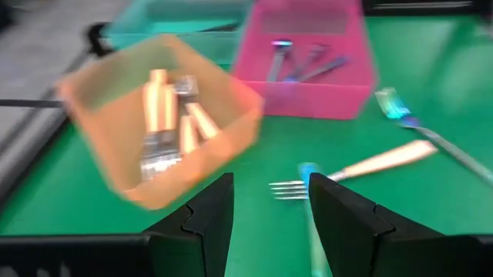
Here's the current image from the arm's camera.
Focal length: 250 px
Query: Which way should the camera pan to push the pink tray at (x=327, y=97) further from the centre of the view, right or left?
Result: left
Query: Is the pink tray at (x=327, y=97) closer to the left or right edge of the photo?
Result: right
